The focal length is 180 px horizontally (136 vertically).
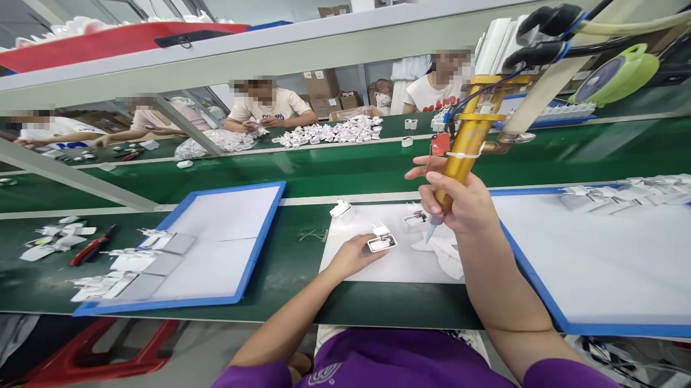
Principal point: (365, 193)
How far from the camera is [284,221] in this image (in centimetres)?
52.1

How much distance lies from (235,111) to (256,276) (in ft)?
4.132

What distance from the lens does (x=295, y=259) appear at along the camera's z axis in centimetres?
42.1

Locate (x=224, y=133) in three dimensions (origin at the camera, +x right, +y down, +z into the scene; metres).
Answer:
(-0.843, -0.476, 1.049)

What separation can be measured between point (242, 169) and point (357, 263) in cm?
102.0

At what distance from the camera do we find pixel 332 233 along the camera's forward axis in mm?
449

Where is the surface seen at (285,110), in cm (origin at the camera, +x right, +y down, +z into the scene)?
(-49.9, -68.5, 108.8)

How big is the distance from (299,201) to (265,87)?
2.881 feet

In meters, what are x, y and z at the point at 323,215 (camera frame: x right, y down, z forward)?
(-0.120, 0.087, 0.505)

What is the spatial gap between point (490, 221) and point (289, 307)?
13.99 inches

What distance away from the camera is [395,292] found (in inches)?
13.35

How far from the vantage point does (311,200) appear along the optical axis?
549 mm

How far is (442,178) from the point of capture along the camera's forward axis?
17.5 cm

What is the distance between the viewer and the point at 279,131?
1.064 metres

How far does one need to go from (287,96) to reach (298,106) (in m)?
0.097

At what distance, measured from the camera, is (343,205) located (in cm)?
41.8

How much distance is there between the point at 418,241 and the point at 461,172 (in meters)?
0.277

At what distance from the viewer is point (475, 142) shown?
16.1 centimetres
